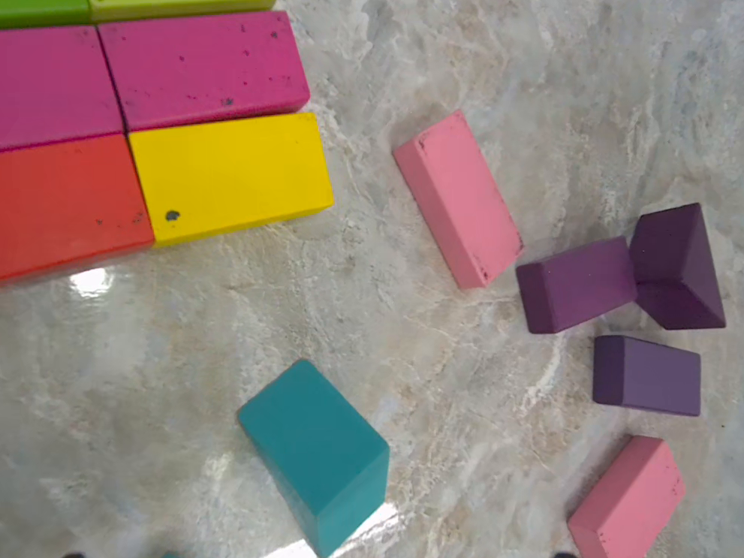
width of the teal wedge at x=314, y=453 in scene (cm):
3
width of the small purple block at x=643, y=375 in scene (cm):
3
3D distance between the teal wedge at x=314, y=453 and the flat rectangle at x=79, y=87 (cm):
12
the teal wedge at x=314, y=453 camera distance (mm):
152
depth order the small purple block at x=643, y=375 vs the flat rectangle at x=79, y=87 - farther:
small purple block
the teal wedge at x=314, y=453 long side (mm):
50
